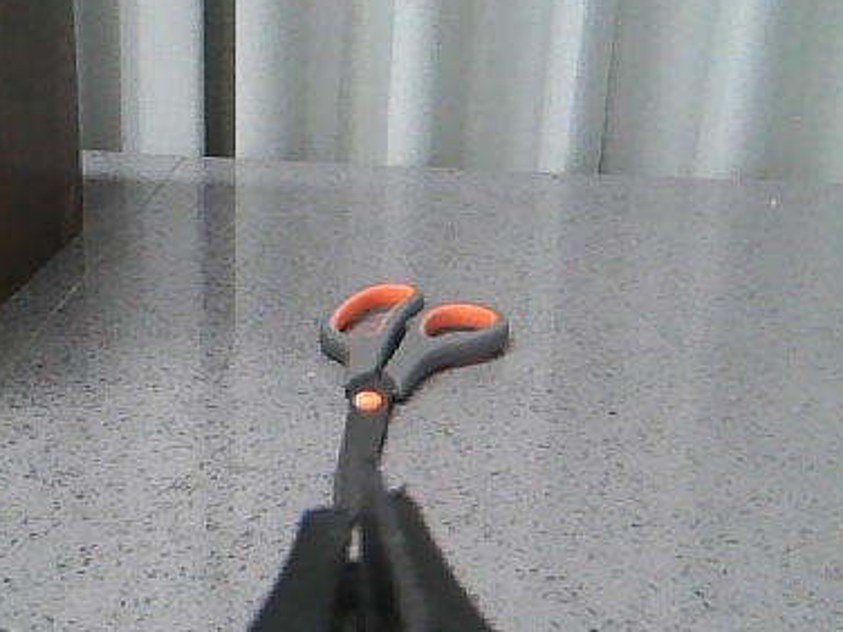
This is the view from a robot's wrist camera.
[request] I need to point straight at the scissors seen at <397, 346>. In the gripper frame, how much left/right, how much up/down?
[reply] 0.017 metres to the right, then 0.115 metres down.
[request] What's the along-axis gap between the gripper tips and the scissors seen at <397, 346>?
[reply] 0.325 metres.
